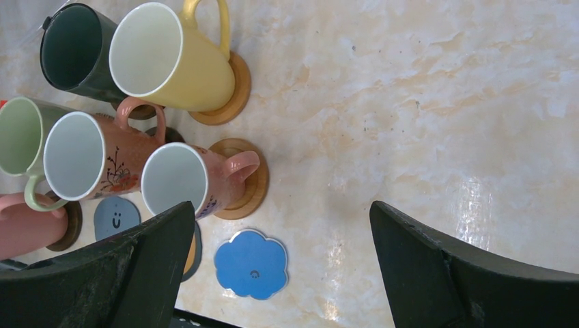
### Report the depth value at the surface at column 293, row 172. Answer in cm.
About 31.0 cm

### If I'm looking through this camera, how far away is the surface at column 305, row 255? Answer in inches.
About 11.8 in

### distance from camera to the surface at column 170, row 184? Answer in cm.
About 27.0 cm

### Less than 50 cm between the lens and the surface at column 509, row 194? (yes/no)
Yes

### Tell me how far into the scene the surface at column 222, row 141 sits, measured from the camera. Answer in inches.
About 13.2 in

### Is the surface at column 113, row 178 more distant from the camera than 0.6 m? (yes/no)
No

